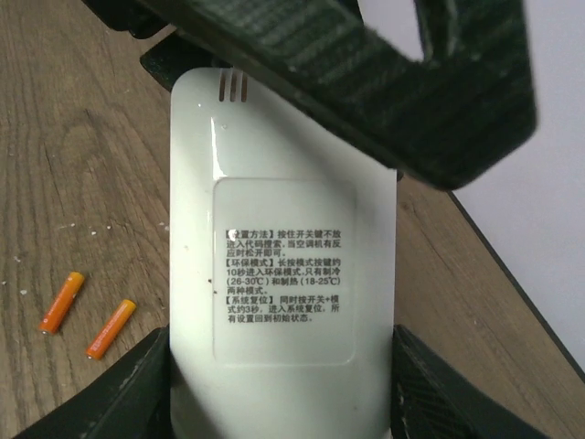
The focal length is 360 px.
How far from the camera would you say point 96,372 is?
233mm

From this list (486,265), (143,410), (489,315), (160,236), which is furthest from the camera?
(486,265)

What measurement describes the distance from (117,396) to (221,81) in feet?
0.222

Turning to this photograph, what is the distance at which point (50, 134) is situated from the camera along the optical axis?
12.43 inches

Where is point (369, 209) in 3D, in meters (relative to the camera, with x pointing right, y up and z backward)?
(0.019, 0.002, -0.084)

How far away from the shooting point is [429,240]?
0.429 m

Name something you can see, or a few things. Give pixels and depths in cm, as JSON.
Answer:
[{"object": "white remote control", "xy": [283, 229], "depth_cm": 8.2}]

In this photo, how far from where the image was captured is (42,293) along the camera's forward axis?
24.6 cm

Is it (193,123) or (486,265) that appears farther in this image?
(486,265)

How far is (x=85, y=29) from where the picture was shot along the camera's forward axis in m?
0.406

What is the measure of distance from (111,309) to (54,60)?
27.8 centimetres

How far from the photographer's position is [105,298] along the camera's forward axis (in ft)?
0.851

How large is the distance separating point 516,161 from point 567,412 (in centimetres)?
28.6

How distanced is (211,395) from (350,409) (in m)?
0.033

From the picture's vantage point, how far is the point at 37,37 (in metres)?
0.373

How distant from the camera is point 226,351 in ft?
0.265

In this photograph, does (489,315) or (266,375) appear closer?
(266,375)

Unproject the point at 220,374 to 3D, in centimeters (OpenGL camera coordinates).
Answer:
(-1.6, -3.5, -8.1)
